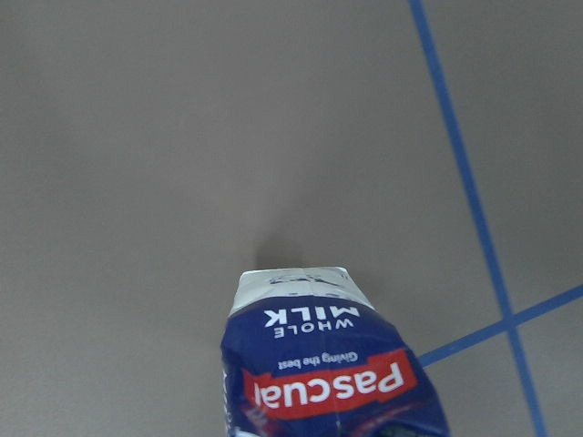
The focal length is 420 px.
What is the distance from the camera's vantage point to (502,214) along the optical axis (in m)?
0.35

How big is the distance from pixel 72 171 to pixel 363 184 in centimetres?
21.1

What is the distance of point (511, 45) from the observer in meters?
0.33

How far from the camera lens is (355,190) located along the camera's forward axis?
327 mm

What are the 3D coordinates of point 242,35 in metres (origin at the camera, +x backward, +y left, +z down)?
(-0.305, 0.035, -0.134)

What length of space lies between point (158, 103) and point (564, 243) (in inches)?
13.57

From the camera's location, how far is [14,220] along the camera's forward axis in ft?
0.97

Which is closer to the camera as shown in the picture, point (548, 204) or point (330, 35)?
point (330, 35)

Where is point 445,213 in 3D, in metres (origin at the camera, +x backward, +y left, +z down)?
(-0.339, -0.123, -0.006)

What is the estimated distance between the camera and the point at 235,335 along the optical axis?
0.603 feet

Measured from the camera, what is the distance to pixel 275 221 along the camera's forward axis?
32.0cm

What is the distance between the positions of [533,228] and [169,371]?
312 mm

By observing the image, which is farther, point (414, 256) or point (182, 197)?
point (414, 256)

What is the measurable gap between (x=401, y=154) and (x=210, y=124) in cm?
14.7

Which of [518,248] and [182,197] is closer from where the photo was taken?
[182,197]

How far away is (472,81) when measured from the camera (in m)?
0.33

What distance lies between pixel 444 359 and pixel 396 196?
0.14 m

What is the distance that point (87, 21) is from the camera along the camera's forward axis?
0.954ft

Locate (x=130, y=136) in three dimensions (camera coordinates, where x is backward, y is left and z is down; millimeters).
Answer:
(-301, 114, -60)

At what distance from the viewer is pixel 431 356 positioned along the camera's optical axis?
347mm

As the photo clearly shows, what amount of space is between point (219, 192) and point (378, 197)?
4.81 inches
